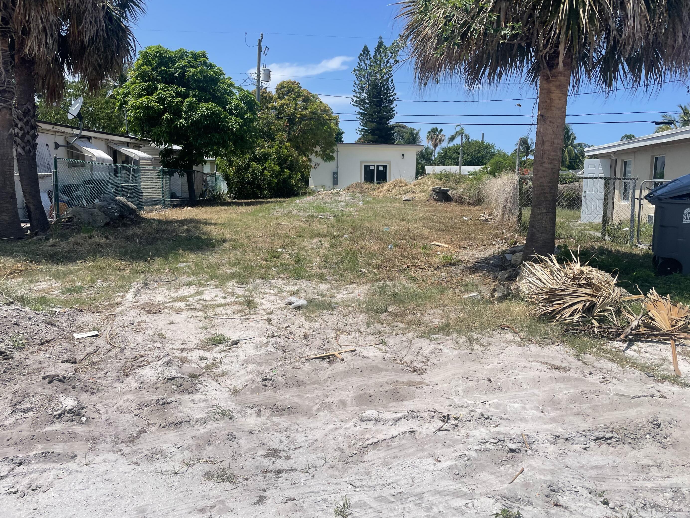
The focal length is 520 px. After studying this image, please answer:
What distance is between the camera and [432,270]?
8.97m

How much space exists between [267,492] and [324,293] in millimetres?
4390

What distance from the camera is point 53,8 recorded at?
9.94m

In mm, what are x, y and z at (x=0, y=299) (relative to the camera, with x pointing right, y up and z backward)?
(-3859, -458, -5910)

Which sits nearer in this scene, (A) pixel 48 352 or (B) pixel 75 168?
(A) pixel 48 352

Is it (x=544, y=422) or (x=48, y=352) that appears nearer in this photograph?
(x=544, y=422)

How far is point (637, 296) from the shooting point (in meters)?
5.88

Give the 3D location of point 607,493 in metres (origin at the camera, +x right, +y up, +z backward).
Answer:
(1.53, -1.37, -3.03)

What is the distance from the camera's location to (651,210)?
47.4 feet

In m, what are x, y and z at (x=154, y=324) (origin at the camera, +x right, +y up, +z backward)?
(-2.13, -0.73, -5.89)

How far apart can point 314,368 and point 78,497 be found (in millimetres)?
2204

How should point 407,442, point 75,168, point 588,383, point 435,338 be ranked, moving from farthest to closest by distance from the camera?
point 75,168
point 435,338
point 588,383
point 407,442

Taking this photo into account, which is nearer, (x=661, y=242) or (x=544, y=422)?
(x=544, y=422)

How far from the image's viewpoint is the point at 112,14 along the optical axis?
12.0 metres

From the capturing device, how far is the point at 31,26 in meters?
10.1

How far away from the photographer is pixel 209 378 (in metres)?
4.57

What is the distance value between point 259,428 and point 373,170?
35.0 metres

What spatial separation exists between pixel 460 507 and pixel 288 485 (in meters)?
1.01

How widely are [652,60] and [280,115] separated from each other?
90.1 ft

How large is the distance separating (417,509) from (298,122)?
32.1m

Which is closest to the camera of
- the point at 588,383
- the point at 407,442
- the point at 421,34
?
the point at 407,442

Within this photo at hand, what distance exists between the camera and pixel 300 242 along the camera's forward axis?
11.8 m

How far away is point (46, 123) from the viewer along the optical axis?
15.2 meters
